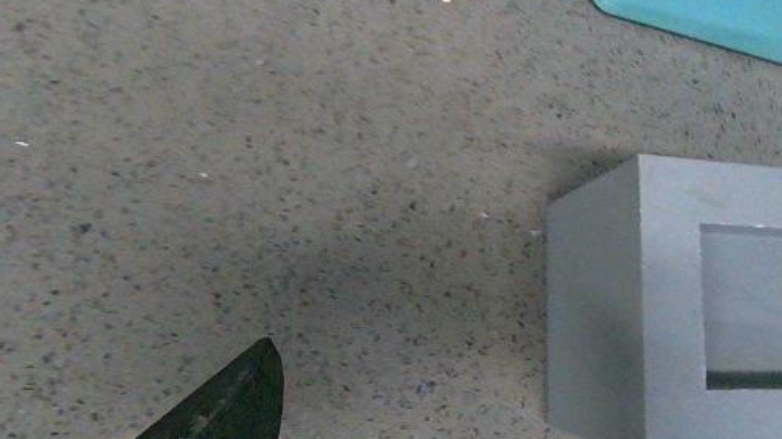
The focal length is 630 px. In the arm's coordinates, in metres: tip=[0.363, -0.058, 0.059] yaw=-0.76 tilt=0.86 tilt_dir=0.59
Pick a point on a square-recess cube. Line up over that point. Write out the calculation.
Square-recess cube: at (639, 326)
Going straight down, the gripper lands at: (401, 406)
Gap right in the picture: about 0.056 m
Gap up in the picture: about 0.020 m
Picture right, in the arm's axes = (cos(yaw), sin(yaw)) = (cos(-0.76), sin(-0.76)) = (0.725, -0.689)
Picture up, in the arm's axes = (-sin(yaw), cos(yaw)) = (0.689, 0.725)
Move = gap right * picture right + gap up * picture up = 0.056 * (0.725, -0.689) + 0.020 * (0.689, 0.725) = (0.054, -0.024) m
New position = tip + move = (0.363, -0.058) + (0.054, -0.024) = (0.417, -0.082) m
Length of the move = sqrt(0.054^2 + (-0.024)^2) = 0.059 m
Already lined up (within 0.02 m)? 0.059 >= 0.02, so no
